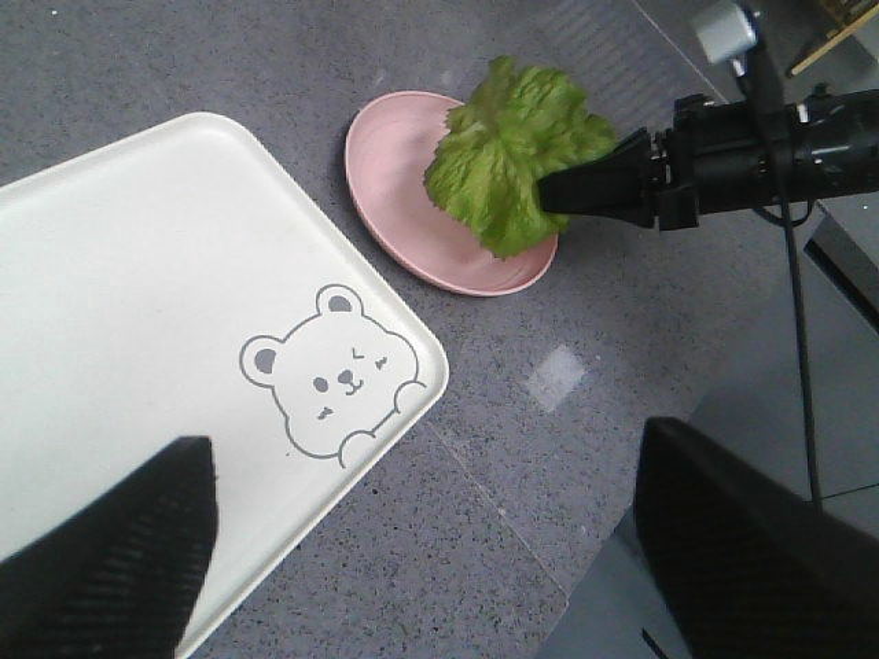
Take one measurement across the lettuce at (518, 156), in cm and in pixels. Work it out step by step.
Physical size ≈ 12.5 cm
Opposite edges: (463, 222), (577, 86)
Apparent size = √((577 - 463)² + (222 - 86)²) = 177 px
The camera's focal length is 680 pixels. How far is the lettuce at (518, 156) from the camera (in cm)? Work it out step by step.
Depth = focal length · physical size / apparent size = 680 · 12.5 / 177 = 48.0 cm
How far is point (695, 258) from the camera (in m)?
0.702
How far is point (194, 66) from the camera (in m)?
0.519
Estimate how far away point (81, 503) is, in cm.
34.9
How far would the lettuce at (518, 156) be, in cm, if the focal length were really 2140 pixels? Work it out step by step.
Depth = focal length · physical size / apparent size = 2140 · 12.5 / 177 = 151.1 cm
